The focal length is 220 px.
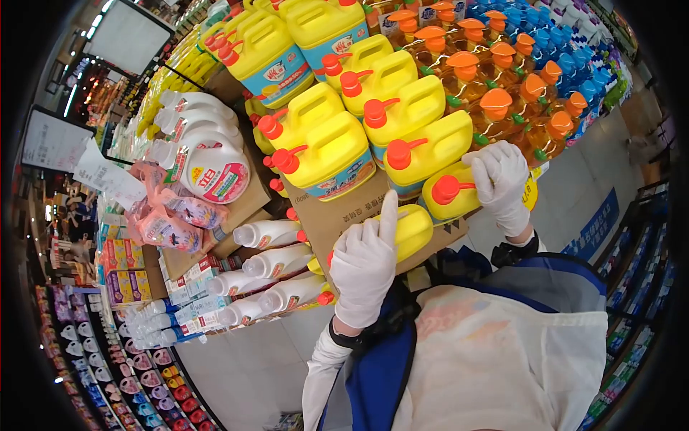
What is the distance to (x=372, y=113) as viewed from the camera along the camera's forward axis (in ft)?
0.94

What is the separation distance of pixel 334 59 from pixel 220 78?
567 mm

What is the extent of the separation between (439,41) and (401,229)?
32.6 cm

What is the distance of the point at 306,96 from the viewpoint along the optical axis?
313 mm

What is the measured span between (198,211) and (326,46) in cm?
50.7

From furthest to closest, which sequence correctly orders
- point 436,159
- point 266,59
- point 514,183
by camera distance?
point 266,59 > point 436,159 > point 514,183

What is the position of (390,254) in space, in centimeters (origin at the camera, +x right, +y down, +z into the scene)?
(4.4, 4.5, 23.1)

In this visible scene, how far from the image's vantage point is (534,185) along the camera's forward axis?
16.70 inches

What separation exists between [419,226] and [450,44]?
38.7cm

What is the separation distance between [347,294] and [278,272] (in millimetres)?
350

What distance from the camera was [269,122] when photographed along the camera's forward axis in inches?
12.68

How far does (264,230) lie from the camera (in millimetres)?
544

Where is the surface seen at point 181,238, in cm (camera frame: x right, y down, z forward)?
(-49.3, 7.9, 50.7)

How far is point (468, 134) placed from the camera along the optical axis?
27.7 centimetres

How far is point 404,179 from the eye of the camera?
0.31 meters

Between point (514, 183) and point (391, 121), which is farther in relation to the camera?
point (391, 121)

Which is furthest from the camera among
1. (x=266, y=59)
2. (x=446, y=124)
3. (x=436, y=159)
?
(x=266, y=59)

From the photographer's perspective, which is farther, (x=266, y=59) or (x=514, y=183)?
(x=266, y=59)

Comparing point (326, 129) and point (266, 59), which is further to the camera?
point (266, 59)

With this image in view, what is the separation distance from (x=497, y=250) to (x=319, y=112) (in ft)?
1.25

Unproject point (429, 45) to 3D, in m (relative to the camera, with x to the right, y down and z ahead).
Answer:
(0.139, -0.289, 0.281)

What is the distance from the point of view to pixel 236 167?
1.677ft

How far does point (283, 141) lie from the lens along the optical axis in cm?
35.8
